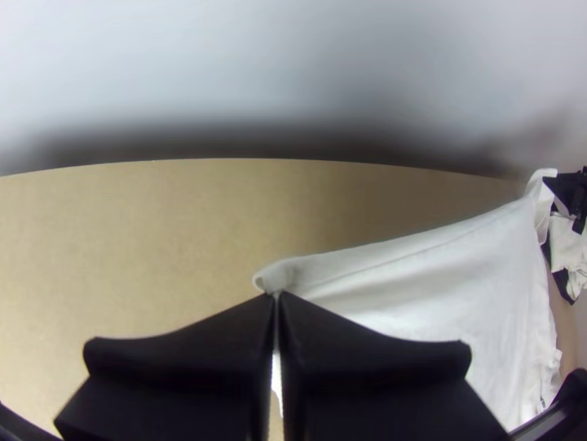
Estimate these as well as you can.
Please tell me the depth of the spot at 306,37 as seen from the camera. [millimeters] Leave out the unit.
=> 262
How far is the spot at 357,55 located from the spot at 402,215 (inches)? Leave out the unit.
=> 7.8
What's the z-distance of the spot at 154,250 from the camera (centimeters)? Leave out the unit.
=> 19.8
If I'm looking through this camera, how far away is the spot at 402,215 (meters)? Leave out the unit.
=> 0.304
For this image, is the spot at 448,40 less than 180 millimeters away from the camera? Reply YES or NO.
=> NO.
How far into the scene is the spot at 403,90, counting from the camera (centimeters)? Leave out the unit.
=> 36.1
